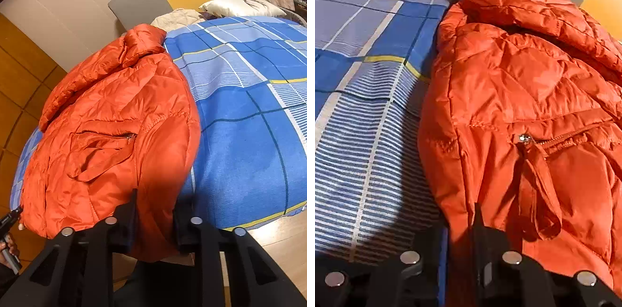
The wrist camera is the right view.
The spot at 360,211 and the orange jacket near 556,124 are 17 cm apart.
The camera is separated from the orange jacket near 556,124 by 20 cm.
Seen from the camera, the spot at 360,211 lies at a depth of 12 cm.
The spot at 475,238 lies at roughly 9 cm from the camera.
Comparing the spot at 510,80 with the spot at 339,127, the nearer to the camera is the spot at 339,127.
